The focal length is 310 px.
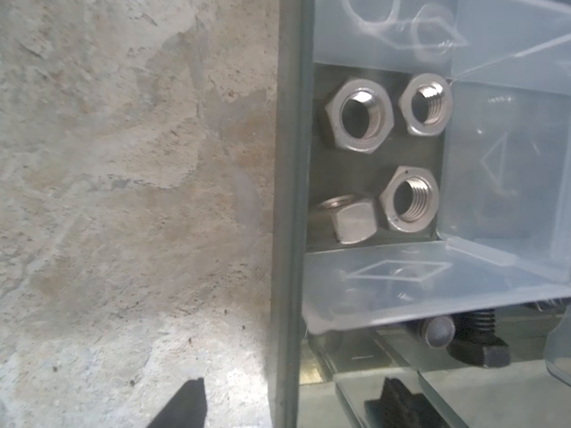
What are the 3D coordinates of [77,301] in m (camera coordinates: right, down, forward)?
(-0.075, 0.030, 0.116)

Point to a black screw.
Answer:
(478, 347)

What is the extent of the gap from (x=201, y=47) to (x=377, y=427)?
141mm

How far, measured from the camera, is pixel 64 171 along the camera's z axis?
0.110 m

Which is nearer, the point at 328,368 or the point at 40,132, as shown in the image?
the point at 40,132

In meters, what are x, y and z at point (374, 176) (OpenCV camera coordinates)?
(0.037, -0.014, 0.130)

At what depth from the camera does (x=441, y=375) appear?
0.147 m

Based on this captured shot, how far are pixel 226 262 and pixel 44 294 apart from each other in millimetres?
63

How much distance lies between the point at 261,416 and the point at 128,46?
14.4 cm

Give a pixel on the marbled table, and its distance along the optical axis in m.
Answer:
(54, 159), 0.109 m

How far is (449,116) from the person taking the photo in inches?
4.73

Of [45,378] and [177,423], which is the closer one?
[177,423]

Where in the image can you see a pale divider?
(492, 300)

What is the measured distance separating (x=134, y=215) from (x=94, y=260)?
0.020 meters

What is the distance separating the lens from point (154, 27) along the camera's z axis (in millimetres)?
110

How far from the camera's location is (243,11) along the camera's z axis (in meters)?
0.114

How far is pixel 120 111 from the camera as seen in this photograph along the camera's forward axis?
4.37 inches

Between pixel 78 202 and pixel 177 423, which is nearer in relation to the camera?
pixel 177 423

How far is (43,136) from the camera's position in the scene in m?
0.108

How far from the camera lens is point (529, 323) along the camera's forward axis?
0.150 m
